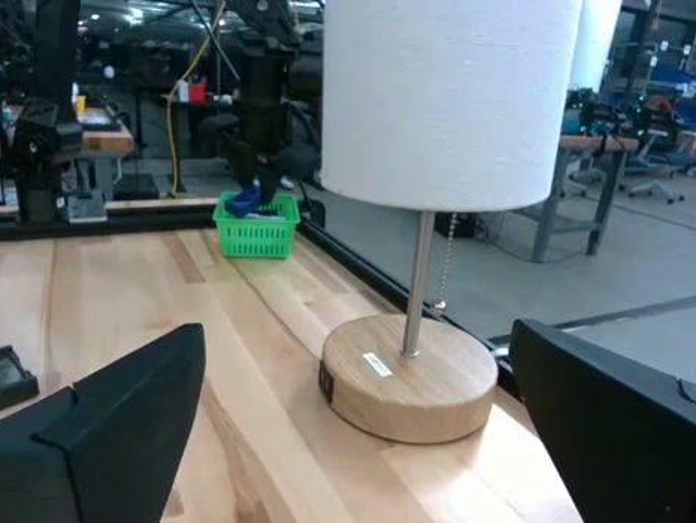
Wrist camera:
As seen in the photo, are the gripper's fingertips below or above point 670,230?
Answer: Below.
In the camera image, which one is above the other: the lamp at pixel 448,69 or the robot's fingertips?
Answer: The lamp at pixel 448,69.
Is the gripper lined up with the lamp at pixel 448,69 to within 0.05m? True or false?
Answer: False.
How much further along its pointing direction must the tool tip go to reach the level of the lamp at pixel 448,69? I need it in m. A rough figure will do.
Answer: Around 0.18m.
